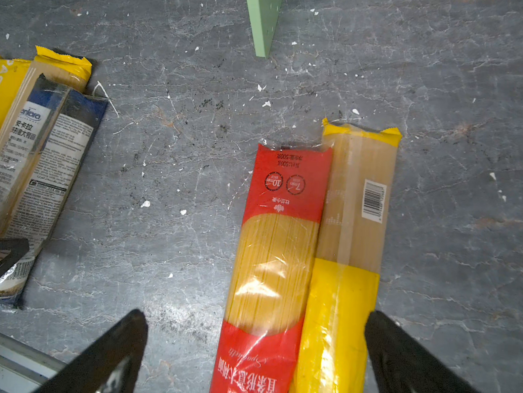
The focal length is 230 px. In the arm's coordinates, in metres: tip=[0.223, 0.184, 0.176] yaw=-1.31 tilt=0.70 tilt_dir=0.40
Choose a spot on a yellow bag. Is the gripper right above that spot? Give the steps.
Yellow bag: pixel (346, 268)
Going straight down, the gripper lands at: (275, 278)
Error right in the image ≈ 0.067 m
Error up in the image ≈ 0.010 m
Image right, in the arm's axes = (cos(yaw), sin(yaw)) = (cos(-1.31), sin(-1.31)) = (0.258, -0.966)
Image up, in the arm's axes = (-sin(yaw), cos(yaw)) = (0.966, 0.258)
Move = error right × image right + error up × image up = 0.067 × (0.258, -0.966) + 0.010 × (0.966, 0.258) = (0.027, -0.062) m
Target = tip + move = (0.223, 0.184) + (0.027, -0.062) = (0.250, 0.122) m
Length of the move = √(0.027² + (-0.062)²) = 0.068 m
Lined up (within 0.02 m)? 0.068 ≥ 0.02, so no
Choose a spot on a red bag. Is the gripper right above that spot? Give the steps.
Red bag: pixel (276, 255)
Going straight down, the gripper lands at: (275, 278)
Error right in the image ≈ 0.001 m
Error up in the image ≈ 0.020 m
Image right, in the arm's axes = (cos(yaw), sin(yaw)) = (cos(-1.31), sin(-1.31)) = (0.258, -0.966)
Image up, in the arm's axes = (-sin(yaw), cos(yaw)) = (0.966, 0.258)
Move = error right × image right + error up × image up = 0.001 × (0.258, -0.966) + 0.020 × (0.966, 0.258) = (0.020, 0.004) m
Target = tip + move = (0.223, 0.184) + (0.020, 0.004) = (0.243, 0.188) m
Length of the move = √(0.020² + 0.004²) = 0.02040 m
Lined up (within 0.02 m)? 0.02040 ≥ 0.02, so no
